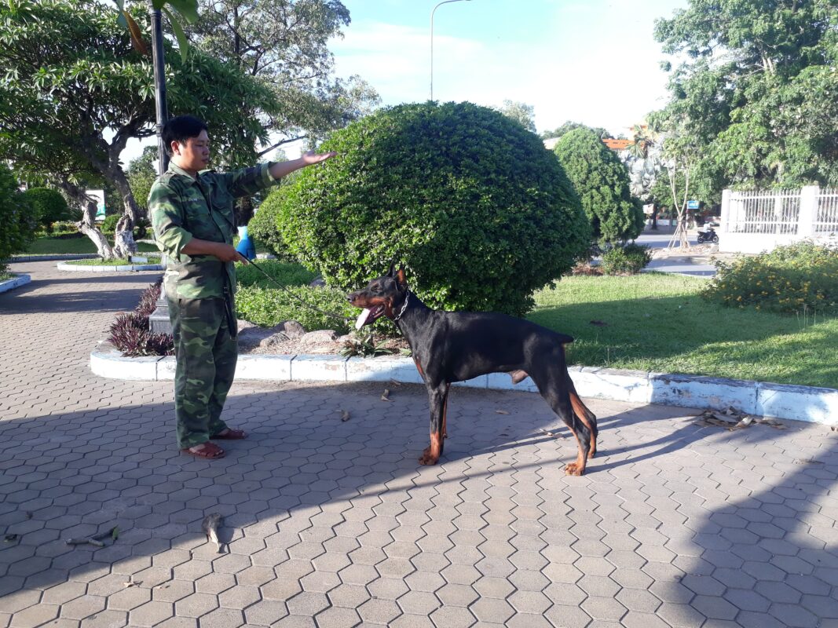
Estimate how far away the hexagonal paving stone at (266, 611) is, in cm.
197.3
